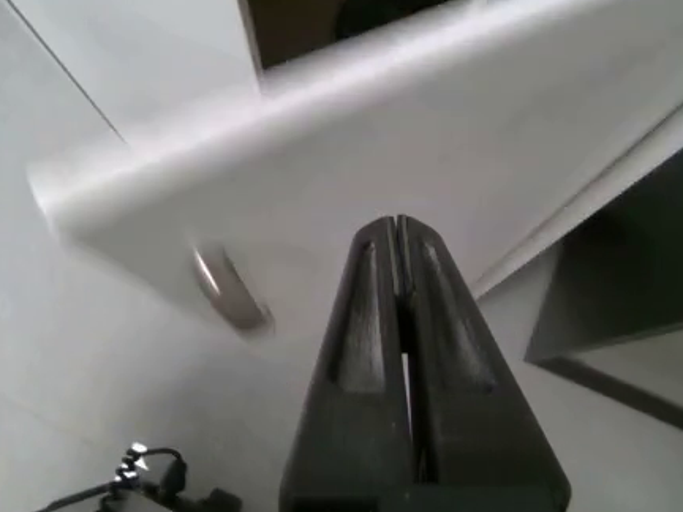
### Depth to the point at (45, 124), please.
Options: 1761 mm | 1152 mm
1152 mm

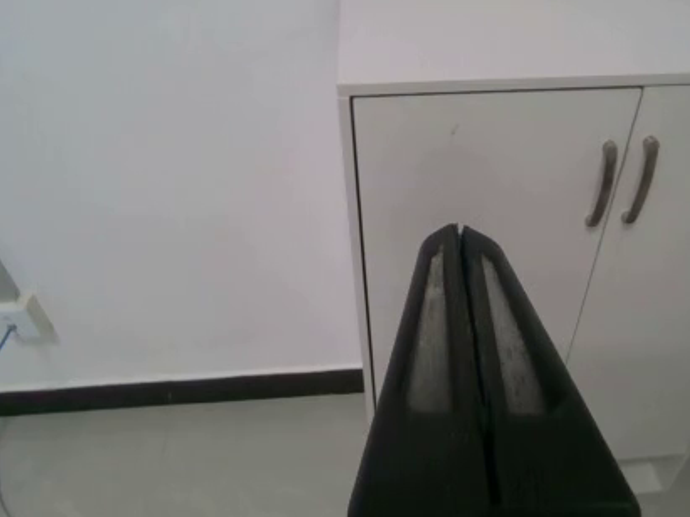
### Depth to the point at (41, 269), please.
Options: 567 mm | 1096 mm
1096 mm

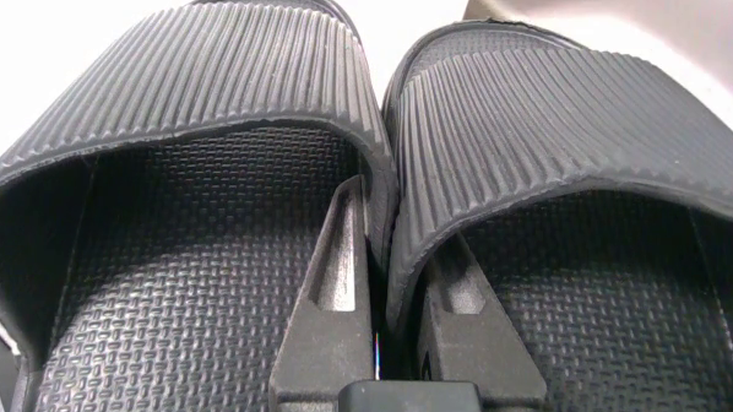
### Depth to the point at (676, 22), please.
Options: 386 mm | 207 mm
386 mm

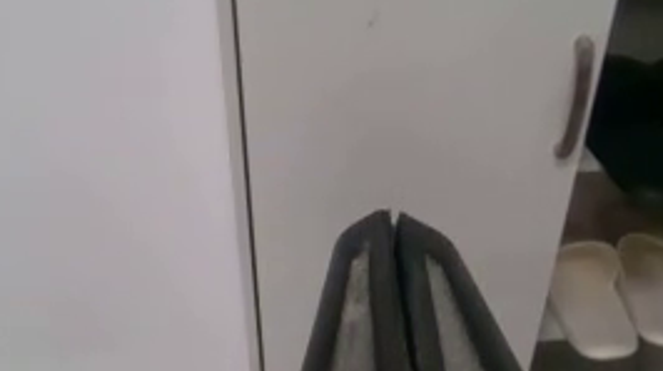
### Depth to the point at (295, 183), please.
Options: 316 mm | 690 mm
690 mm

